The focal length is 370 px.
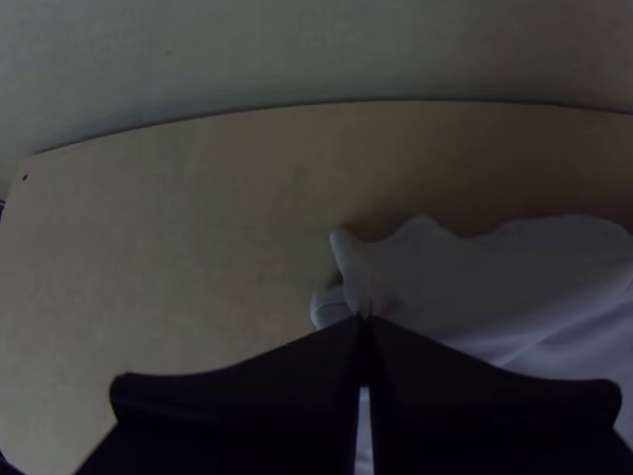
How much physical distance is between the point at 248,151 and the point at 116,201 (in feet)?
0.38

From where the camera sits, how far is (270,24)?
9.23 inches

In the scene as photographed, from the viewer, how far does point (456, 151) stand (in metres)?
0.26

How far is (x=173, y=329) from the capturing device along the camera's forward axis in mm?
218

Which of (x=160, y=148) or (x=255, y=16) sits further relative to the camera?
(x=160, y=148)

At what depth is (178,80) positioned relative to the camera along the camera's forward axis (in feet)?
0.89

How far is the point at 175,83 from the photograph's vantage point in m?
0.27

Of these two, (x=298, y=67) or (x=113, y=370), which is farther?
(x=298, y=67)

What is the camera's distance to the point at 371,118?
28.1cm

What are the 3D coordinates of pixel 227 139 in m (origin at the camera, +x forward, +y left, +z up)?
(0.279, 0.072, 0.077)

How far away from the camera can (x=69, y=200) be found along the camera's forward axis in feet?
0.88

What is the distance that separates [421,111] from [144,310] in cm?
25.9

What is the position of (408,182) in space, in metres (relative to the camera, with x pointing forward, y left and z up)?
(0.253, -0.065, 0.039)

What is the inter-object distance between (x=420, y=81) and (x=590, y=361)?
0.26 m

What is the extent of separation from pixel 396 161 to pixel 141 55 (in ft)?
0.72

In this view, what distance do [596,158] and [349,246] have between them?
0.25 meters

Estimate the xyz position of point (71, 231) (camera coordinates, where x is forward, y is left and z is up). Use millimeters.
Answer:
(255, 205, 3)

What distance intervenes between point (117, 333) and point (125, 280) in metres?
0.04

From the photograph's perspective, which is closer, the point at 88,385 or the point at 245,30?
the point at 88,385

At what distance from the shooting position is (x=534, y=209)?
24.0 cm

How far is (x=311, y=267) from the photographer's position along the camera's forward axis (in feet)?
0.75
